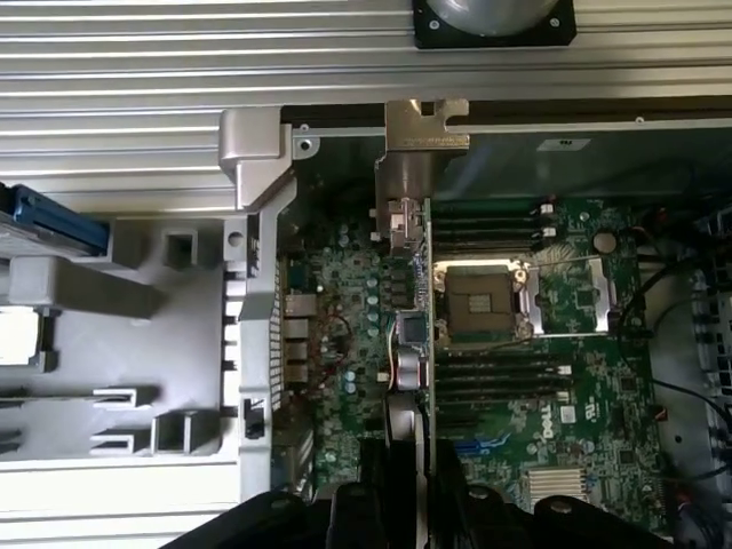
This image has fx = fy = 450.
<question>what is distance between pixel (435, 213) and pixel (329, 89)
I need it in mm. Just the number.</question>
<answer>163</answer>
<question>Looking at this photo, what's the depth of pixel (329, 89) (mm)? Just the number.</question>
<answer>435</answer>
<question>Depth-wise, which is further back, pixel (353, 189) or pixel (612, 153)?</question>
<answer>pixel (353, 189)</answer>
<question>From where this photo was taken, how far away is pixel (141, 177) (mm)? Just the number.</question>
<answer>421</answer>
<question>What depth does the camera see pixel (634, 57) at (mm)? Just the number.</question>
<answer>442</answer>
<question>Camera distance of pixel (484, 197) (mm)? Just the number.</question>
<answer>390</answer>
